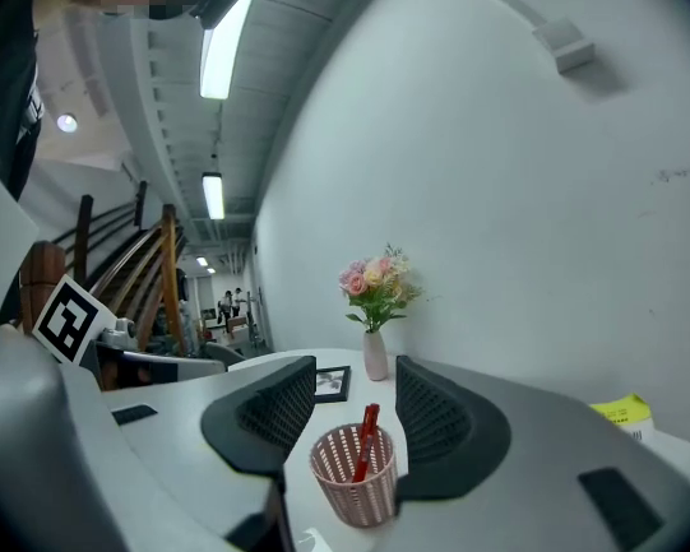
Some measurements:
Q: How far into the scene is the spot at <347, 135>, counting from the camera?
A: 66.0 centimetres
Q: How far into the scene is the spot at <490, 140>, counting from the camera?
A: 27.3 centimetres
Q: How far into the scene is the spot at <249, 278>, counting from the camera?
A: 370.9 centimetres
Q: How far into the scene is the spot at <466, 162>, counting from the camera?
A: 32.7 centimetres
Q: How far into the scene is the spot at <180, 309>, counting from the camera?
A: 238.4 centimetres
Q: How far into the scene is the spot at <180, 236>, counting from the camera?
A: 290.1 centimetres
